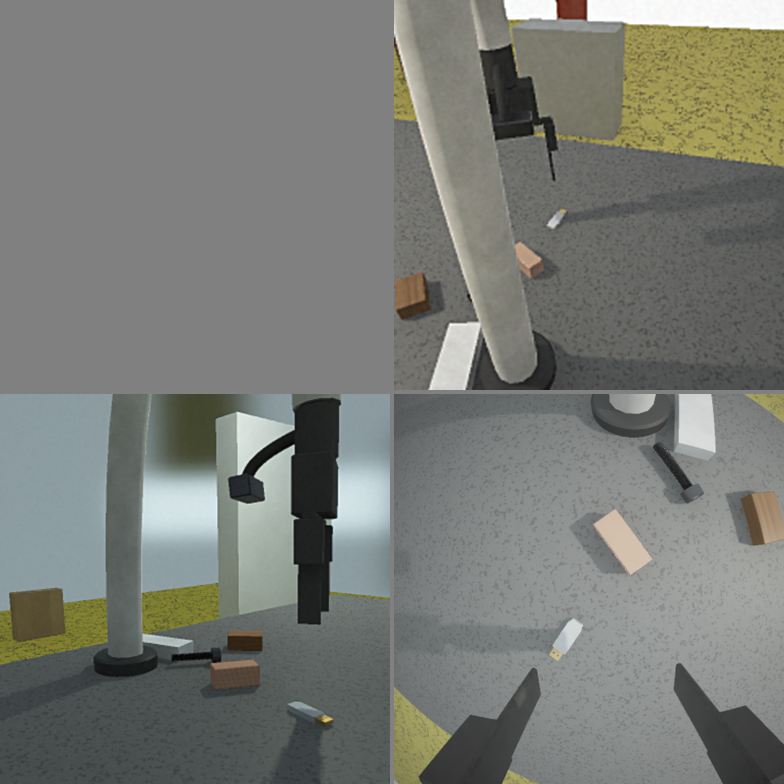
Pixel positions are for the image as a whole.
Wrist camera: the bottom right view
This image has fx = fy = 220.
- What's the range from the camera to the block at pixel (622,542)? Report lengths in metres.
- Its depth is about 0.187 m.
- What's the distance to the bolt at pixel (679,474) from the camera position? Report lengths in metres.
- Maybe 0.183 m.
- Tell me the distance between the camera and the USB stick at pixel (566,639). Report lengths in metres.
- 0.222 m.
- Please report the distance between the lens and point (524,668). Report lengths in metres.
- The depth is 0.240 m.
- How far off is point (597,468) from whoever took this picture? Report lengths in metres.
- About 0.207 m from the camera.
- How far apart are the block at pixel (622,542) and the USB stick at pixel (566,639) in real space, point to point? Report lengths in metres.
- It comes to 0.112 m.
